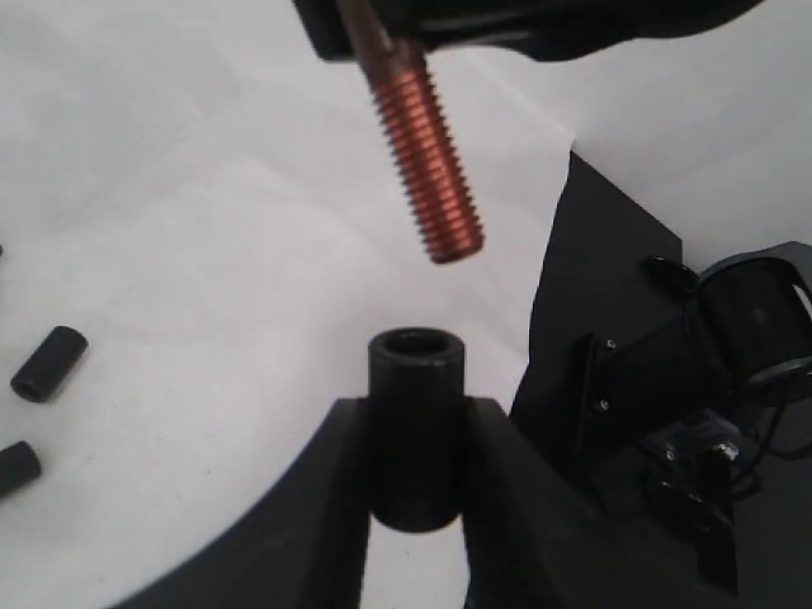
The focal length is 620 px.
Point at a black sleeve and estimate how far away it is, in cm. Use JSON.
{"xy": [412, 382], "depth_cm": 10.5}
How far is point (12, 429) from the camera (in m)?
0.281
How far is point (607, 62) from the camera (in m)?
0.653
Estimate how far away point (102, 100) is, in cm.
40.4
